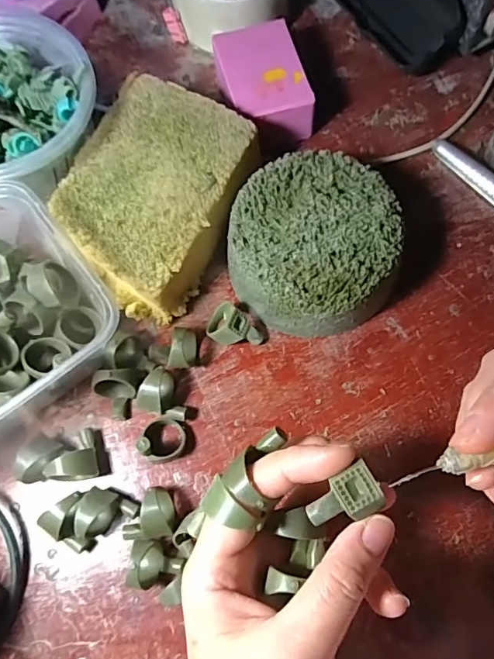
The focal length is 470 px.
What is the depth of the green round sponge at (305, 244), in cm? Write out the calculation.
Edge pixels: (312, 150), (312, 338)
Real span ≈ 11.7 cm
Apparent span = 338 - 150 = 188 px
Depth = focal length × real span / apparent span = 470 × 11.7 / 188 = 29.2 cm
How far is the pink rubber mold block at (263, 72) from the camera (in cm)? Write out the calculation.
Edge pixels: (251, 26), (296, 140)
Real span ≈ 8.6 cm
Apparent span = √((296 - 251)² + (140 - 26)²) = 123 px
Depth = focal length × real span / apparent span = 470 × 8.6 / 123 = 32.9 cm
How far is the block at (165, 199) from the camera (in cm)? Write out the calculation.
Edge pixels: (229, 107), (126, 314)
Real span ≈ 14.6 cm
Apparent span = √((229 - 126)² + (314 - 107)²) = 231 px
Depth = focal length × real span / apparent span = 470 × 14.6 / 231 = 29.7 cm
